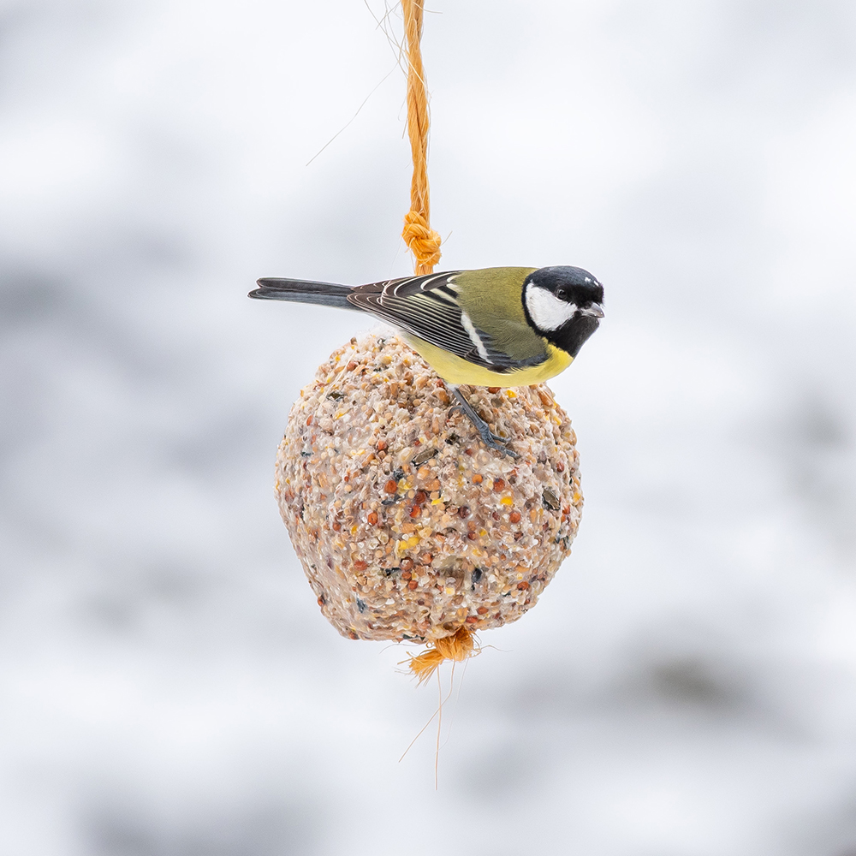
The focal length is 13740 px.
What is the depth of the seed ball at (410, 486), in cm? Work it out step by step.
Opposite edges: (393, 335), (395, 642)
True size ≈ 10.5 cm
Size in the image = √((395 - 393)² + (642 - 335)²) = 307 px
Distance = focal length × true size / size in the image = 13740 × 10.5 / 307 = 469.9 cm
